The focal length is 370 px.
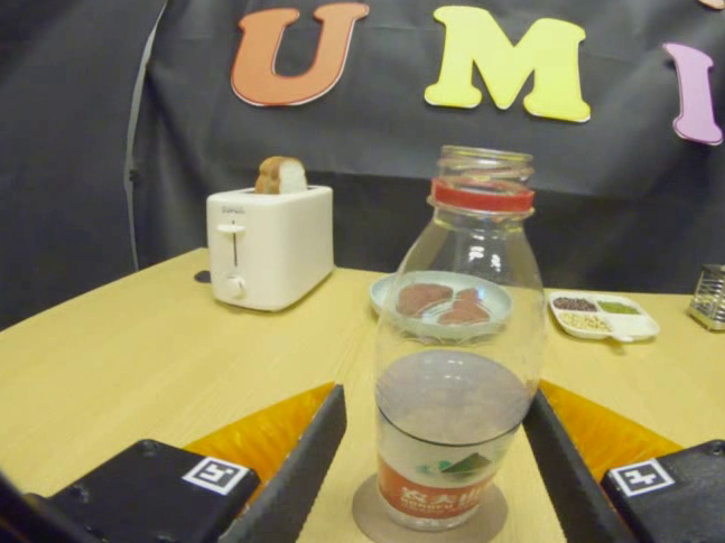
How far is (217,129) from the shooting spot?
719 millimetres

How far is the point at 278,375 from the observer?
0.335m

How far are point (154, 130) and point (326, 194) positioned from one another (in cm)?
56.5

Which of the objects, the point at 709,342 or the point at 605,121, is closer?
the point at 709,342

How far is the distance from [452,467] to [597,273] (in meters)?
0.730

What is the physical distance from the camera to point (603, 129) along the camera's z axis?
1.908 ft

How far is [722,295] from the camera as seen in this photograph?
36.7cm

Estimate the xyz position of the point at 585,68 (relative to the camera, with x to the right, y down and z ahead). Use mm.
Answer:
(451, -498, 556)

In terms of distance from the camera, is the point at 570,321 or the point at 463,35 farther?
the point at 463,35

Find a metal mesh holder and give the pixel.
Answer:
(719, 296)

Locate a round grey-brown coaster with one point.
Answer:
(377,527)

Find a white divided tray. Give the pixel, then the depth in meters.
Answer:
[604,318], 0.428 meters

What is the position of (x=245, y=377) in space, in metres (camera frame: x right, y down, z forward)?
(-0.115, 0.116, 0.327)

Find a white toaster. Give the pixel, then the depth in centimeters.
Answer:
(268, 246), 44.6 centimeters

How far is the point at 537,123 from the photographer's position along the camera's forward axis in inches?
24.00

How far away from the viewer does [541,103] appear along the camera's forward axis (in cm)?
59.8

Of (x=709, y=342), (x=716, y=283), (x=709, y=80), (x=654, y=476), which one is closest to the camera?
(x=654, y=476)

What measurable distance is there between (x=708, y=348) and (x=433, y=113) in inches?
26.41

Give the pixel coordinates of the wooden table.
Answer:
(100, 371)

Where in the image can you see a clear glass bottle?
[458, 326]

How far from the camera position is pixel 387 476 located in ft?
0.471

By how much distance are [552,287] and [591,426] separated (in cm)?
68.2

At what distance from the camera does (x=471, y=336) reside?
0.100 meters
